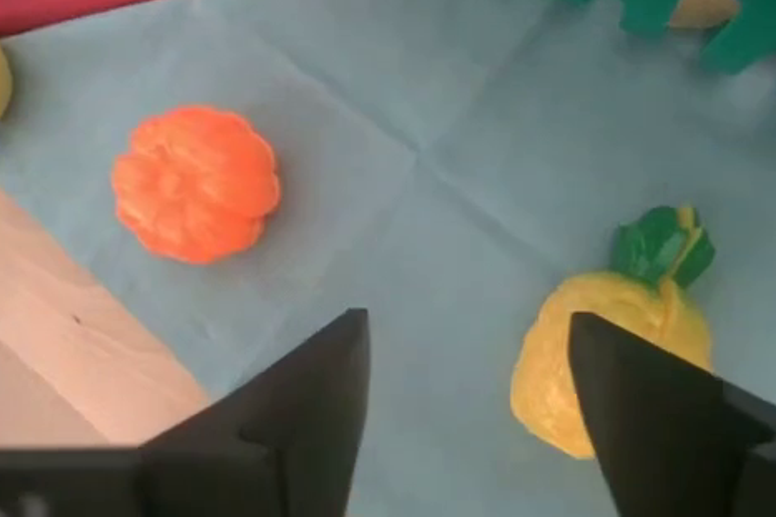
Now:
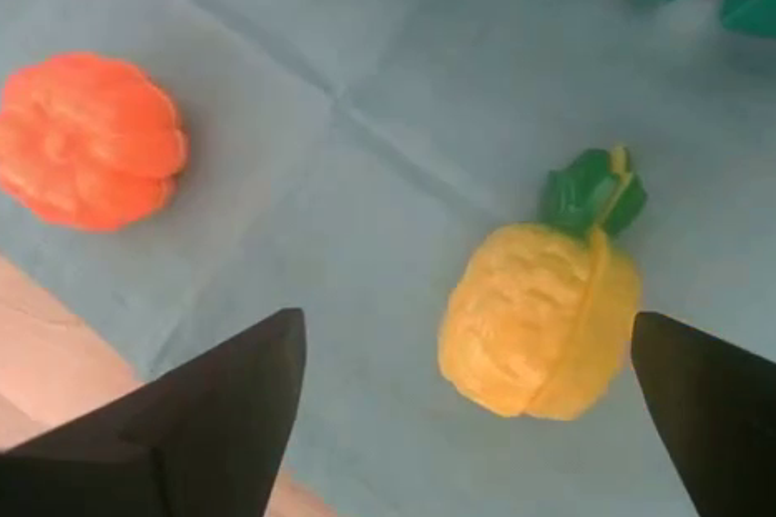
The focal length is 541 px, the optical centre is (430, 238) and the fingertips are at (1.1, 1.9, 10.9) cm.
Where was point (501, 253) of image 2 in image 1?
[574, 298]
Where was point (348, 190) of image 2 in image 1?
[425, 237]
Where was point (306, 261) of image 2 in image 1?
[382, 301]
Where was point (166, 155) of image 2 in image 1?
[264, 196]
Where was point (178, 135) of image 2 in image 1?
[275, 179]
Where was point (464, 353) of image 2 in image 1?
[539, 393]
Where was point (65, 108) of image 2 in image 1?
[183, 152]
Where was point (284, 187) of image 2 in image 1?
[366, 231]
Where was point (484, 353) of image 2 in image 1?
[559, 393]
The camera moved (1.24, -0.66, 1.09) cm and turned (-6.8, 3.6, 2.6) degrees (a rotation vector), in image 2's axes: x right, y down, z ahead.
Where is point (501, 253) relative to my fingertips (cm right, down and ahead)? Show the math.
Same point in image 1: (574, 298)
Lens distortion: small
Corrected for the turn = (574, 298) rotated by (6.8, -3.6, -2.6) degrees = (539, 227)
Shift in x = 539 − 501 = 38 px
Pixels from centre = 539 − 430 = 109 px
Depth = (focal length × move right − pixels from centre × move ahead) ÷ shift = (541 × 1.24 − 109 × 1.09) ÷ 38 = (670.84 − 118.81) ÷ 38 = 552.03 ÷ 38 = 14.5 cm
Right of the camera = (x − centre x) × depth ÷ focal length = (501 − 430) × 14.5 ÷ 541 = 1.9 cm
Down from the camera = (y − centre y) × depth ÷ focal length = (253 − 238) × 14.5 ÷ 541 = 0.4 cm
Offset = (right, down, depth) − fingertips = (1.9, 0.4, 14.5) − (1.1, 1.9, 10.9) = (0.8, -1.5, 3.6) cm
Would closing now pinch that exact spot? no
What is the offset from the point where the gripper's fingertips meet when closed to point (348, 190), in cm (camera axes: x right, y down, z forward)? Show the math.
Same point in image 1: (425, 237)
Lens distortion: small
Corrected for the turn = (425, 237) rotated by (6.8, -3.6, -2.6) degrees = (389, 173)
Shift in x = 389 − 348 = 41 px
Pixels from centre = 389 − 430 = -41 px
Depth = (focal length × move right − pixels from centre × move ahead) ÷ shift = (541 × 1.24 − (-41) × 1.09) ÷ 41 = (670.84 − (-44.69)) ÷ 41 = 715.53 ÷ 41 = 17.5 cm
Right of the camera = (x − centre x) × depth ÷ focal length = (348 − 430) × 17.5 ÷ 541 = -2.7 cm
Down from the camera = (y − centre y) × depth ÷ focal length = (190 − 238) × 17.5 ÷ 541 = -1.6 cm
Offset = (right, down, depth) − fingertips = (-2.7, -1.6, 17.5) − (1.1, 1.9, 10.9) = (-3.8, -3.5, 6.6) cm
Would closing now pinch that exact spot? no
